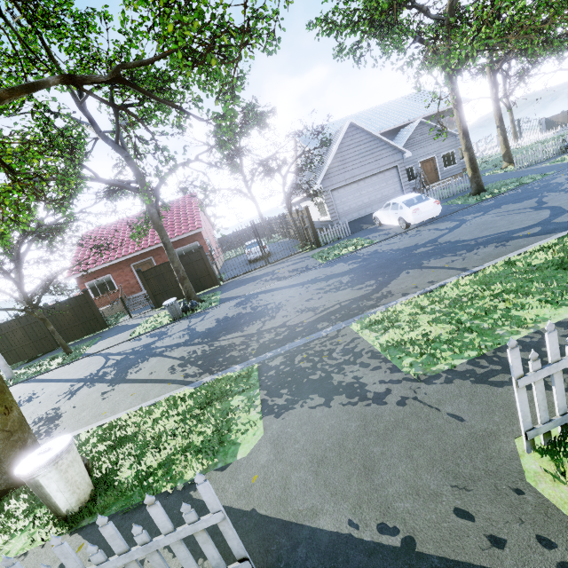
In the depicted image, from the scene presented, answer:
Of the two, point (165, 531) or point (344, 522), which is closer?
point (165, 531)

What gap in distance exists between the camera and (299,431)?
3957mm

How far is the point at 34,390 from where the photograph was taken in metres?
10.9

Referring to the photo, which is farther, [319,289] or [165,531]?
[319,289]

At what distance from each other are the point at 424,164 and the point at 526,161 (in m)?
7.50

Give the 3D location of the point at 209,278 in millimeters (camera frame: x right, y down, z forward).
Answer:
(-4489, -349, 17203)

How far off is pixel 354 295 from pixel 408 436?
17.4 feet

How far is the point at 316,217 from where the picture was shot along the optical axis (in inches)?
907

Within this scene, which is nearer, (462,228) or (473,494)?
(473,494)

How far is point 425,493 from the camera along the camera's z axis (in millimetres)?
2672

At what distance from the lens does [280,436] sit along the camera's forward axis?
4004 mm

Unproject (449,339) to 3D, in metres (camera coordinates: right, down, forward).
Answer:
(2.75, 0.92, 4.71)

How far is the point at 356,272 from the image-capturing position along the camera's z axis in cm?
1052

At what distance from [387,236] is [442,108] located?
20674mm

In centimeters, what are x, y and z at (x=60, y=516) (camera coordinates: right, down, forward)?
(-309, 322, 393)

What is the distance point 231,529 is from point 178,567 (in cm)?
110

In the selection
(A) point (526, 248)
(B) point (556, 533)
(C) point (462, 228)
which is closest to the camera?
(B) point (556, 533)

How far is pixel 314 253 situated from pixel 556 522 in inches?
583

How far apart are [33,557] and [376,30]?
2070cm

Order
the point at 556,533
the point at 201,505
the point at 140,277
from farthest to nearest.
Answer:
the point at 140,277 → the point at 201,505 → the point at 556,533

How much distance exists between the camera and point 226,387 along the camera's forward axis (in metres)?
5.98

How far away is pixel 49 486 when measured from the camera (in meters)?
3.80

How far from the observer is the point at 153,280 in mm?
16750
